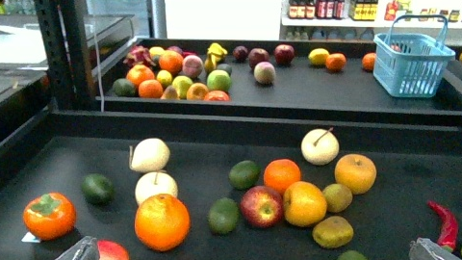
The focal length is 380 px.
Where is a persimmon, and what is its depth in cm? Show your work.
Position in the image: (47, 215)
Opposite edges: (40, 195), (58, 237)
Size in the image = √((58 - 40)² + (237 - 195)²) = 46 px
Actual size ≈ 8.5 cm
Distance from the camera = focal length · actual size / size in the image = 380 · 8.5 / 46 = 70.2 cm
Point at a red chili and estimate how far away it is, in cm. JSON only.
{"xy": [448, 228], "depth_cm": 75.9}
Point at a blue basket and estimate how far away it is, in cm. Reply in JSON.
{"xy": [411, 63], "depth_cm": 151.1}
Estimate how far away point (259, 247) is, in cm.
72.6
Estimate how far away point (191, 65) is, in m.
1.762
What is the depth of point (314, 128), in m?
1.092
